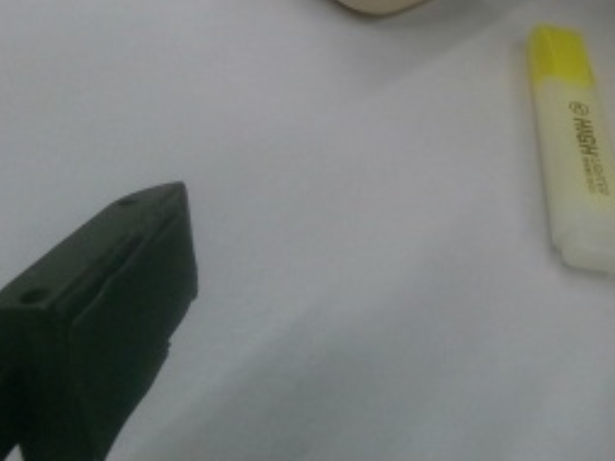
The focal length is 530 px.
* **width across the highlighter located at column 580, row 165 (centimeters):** 2.4
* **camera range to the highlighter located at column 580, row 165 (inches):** 6.6
